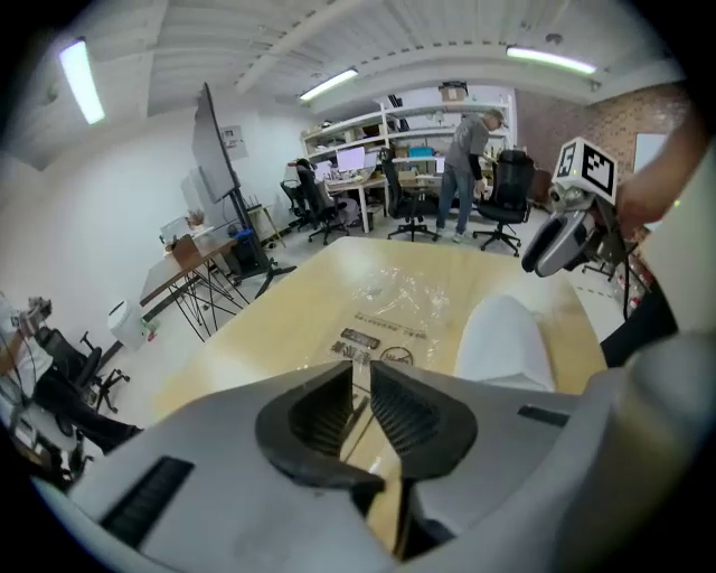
I want to know how far the spot at 323,171 is from the camera. Use a full sentence.
The z-distance from the camera to the spot at 323,171 is 2.74 meters.
please estimate depth for the spot at 216,366
Use a full sentence.
Seen from the camera, the spot at 216,366 lies at a depth of 0.19 meters.
So how far away from us is the spot at 490,205 in this picture? Use a full sentence.
The distance between the camera and the spot at 490,205 comes out to 1.68 meters.
Which is closest to the camera between the spot at 321,323 and the spot at 480,208? Use a full sentence.
In this photo, of the spot at 321,323 and the spot at 480,208, the one closer to the camera is the spot at 321,323.
Order the spot at 395,132 and the spot at 412,207 by distance to the camera: which is closest? Use a full sentence.
Looking at the spot at 395,132 and the spot at 412,207, what sits nearer the lens is the spot at 412,207.
